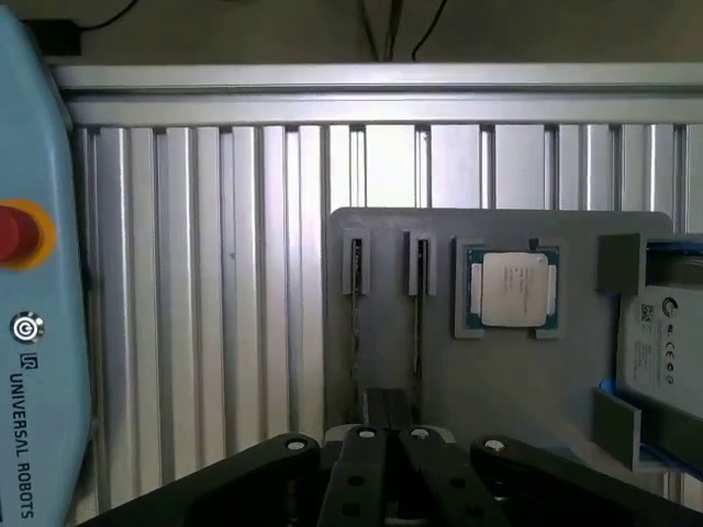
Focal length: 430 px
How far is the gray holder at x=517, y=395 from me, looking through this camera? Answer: 25.8 cm
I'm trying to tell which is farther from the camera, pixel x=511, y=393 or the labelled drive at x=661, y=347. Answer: pixel x=511, y=393
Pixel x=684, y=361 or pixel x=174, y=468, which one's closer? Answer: pixel x=684, y=361
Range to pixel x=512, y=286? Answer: 24.4 cm
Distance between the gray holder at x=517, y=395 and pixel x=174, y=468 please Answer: 21.5 cm
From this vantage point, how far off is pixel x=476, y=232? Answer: 25.7 cm
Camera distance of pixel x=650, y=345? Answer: 22.5 cm
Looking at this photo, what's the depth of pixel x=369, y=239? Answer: 23.4 cm
